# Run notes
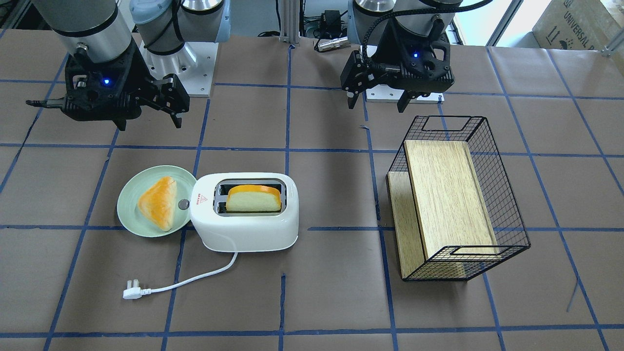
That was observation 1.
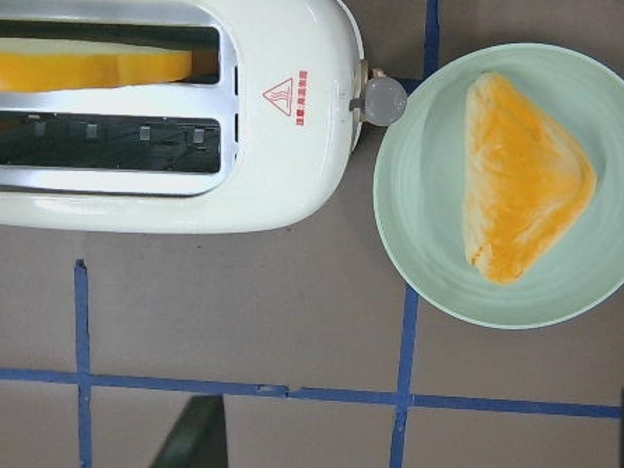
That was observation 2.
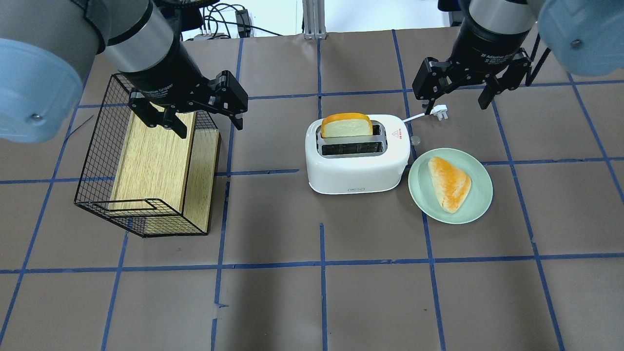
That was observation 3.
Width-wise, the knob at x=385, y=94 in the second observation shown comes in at 0.02 metres.
